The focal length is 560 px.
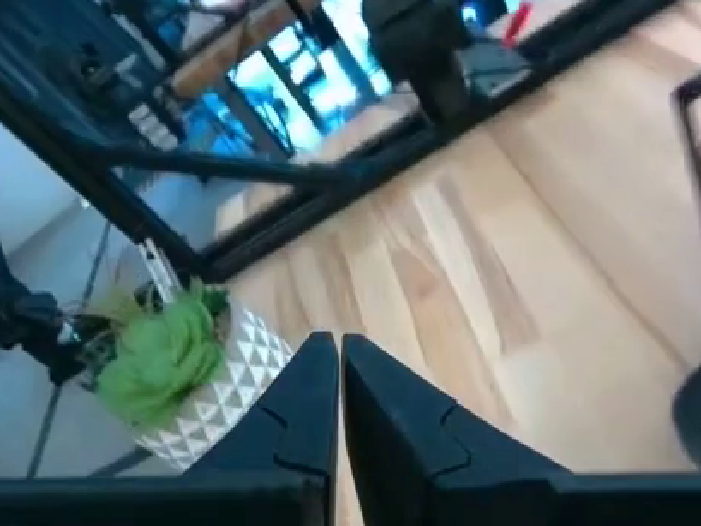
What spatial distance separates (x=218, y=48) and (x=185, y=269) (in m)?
1.207

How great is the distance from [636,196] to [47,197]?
4.136 m

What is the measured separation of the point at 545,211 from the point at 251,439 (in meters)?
0.458

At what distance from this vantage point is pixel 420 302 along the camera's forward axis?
0.493 meters

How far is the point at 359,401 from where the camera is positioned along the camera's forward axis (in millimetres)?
86

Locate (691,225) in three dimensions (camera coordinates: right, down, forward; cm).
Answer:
(23.2, -2.6, 40.6)

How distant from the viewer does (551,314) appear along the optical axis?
41.8 centimetres

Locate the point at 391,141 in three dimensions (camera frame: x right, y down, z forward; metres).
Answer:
(0.046, -0.141, 0.661)

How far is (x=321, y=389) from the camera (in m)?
0.080

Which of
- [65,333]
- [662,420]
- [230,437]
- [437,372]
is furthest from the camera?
[65,333]

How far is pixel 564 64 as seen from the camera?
59.6 cm

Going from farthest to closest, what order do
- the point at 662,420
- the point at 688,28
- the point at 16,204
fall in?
1. the point at 16,204
2. the point at 688,28
3. the point at 662,420

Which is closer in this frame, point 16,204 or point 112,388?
point 112,388

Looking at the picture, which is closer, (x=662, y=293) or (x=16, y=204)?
(x=662, y=293)

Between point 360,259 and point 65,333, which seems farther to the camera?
point 65,333

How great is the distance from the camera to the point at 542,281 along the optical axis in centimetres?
44.0

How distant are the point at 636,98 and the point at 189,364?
1.439 feet

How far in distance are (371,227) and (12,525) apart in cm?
57.2

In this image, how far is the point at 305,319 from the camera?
1.833ft

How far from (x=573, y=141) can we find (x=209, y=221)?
489mm

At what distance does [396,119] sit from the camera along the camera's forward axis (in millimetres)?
697

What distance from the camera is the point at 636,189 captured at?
1.478 feet

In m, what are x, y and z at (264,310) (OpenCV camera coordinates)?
(-0.094, 0.052, 0.606)
